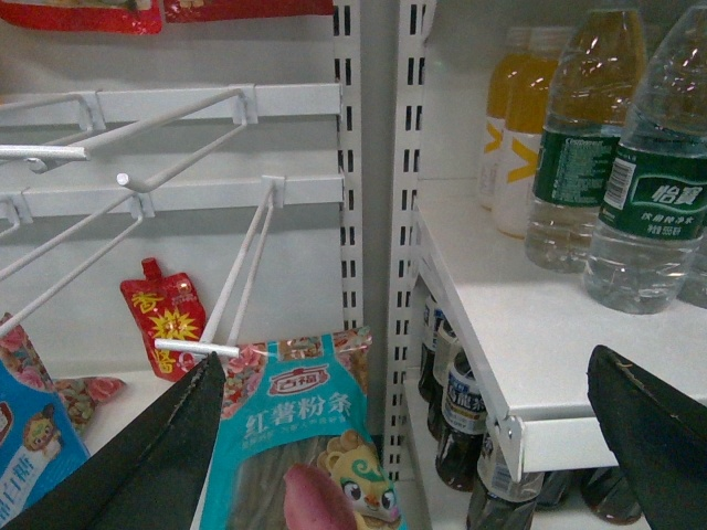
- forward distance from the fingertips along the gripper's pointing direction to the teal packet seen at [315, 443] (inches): 9.1
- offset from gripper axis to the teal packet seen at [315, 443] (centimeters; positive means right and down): -6.0, 31.0
